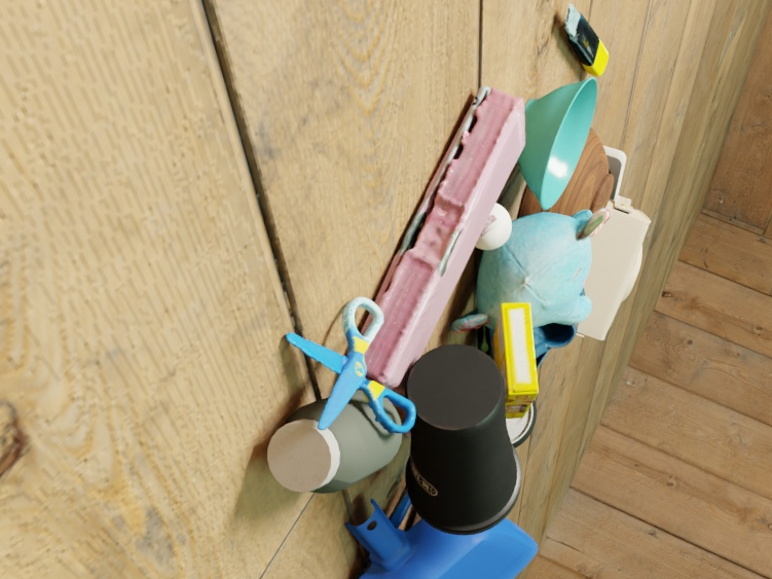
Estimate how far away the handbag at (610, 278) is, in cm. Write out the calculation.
Edge pixels: (627, 198), (596, 340)
Physical span parallel to the image plane ≈ 20.6 cm
Span in pixels = √((627 - 596)² + (340 - 198)²) = 145 px
Focal length ≈ 940 px
Depth = focal length × physical span / span in pixels = 940 × 20.6 / 145 = 133.5 cm
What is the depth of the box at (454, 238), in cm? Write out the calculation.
Edge pixels: (511, 94), (373, 379)
Physical span parallel to the image plane ≈ 23.6 cm
Span in pixels = √((511 - 373)² + (379 - 94)²) = 317 px
Depth = focal length × physical span / span in pixels = 940 × 23.6 / 317 = 70.0 cm
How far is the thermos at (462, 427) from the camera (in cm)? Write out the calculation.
Edge pixels: (461, 344), (464, 534)
Physical span parallel to the image plane ≈ 15.7 cm
Span in pixels = √((464 - 461)² + (534 - 344)²) = 190 px
Depth = focal length × physical span / span in pixels = 940 × 15.7 / 190 = 77.7 cm
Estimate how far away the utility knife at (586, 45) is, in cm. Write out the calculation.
Edge pixels: (565, 13), (603, 72)
Physical span parallel to the image plane ≈ 6.5 cm
Span in pixels = √((603 - 565)² + (72 - 13)²) = 70 px
Depth = focal length × physical span / span in pixels = 940 × 6.5 / 70 = 87.3 cm
